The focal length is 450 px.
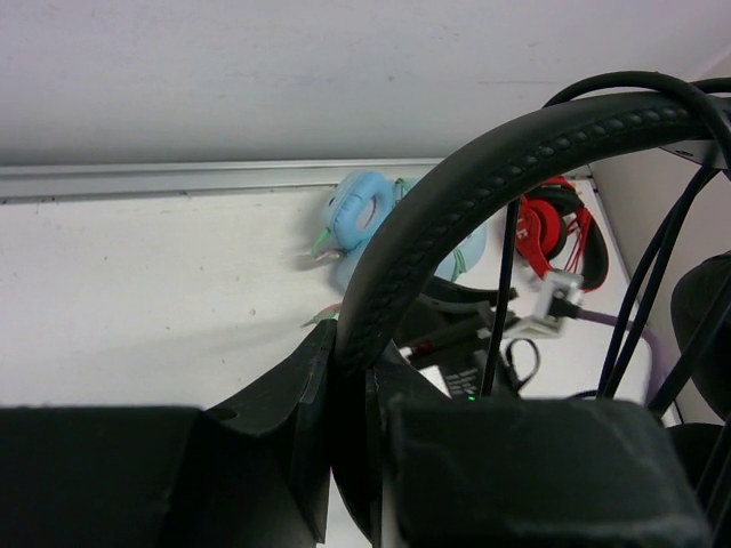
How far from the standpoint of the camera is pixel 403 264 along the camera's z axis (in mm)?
99

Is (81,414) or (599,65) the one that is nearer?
(81,414)

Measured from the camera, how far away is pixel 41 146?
1.733 feet

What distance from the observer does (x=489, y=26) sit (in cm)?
50.6

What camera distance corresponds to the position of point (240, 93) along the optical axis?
52.2cm

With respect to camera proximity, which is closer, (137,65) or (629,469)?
(629,469)

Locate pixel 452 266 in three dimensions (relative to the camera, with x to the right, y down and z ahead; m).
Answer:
(0.100, -0.016, 0.533)

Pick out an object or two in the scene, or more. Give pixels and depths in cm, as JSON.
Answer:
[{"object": "padded headband", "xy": [457, 194], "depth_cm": 9.6}, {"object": "metal rail", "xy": [173, 182], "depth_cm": 57.8}]

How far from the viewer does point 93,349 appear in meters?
0.482

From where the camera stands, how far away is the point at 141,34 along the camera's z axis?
16.54 inches

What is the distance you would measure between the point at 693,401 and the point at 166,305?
2.760 feet

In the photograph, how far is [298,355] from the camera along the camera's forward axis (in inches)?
4.34

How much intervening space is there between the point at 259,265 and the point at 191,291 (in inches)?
3.49

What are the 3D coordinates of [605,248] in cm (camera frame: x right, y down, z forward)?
(39.2, -5.2, 73.3)

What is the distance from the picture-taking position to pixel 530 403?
35 mm

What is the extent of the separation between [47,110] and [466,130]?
1.821 ft

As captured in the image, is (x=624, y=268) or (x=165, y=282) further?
(x=624, y=268)

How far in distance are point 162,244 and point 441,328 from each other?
369 millimetres
